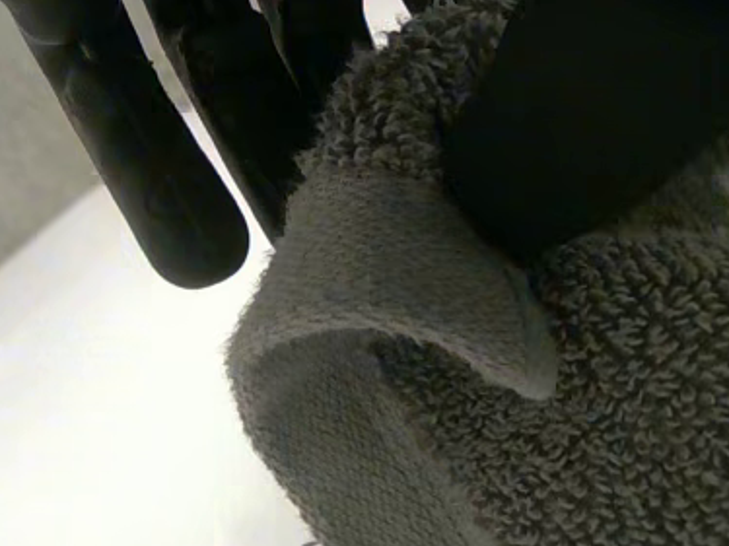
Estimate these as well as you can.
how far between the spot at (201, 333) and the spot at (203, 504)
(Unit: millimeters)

~99mm

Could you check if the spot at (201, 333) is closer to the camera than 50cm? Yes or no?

yes

